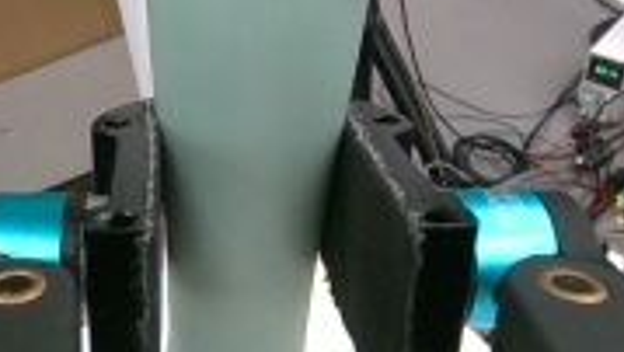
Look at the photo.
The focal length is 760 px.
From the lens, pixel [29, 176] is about 157.8 centimetres away.
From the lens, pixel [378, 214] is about 8.6 centimetres away.
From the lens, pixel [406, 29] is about 194.0 centimetres away.
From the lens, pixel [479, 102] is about 174.8 centimetres away.
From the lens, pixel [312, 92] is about 8.8 centimetres away.
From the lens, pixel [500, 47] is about 189.4 centimetres away.
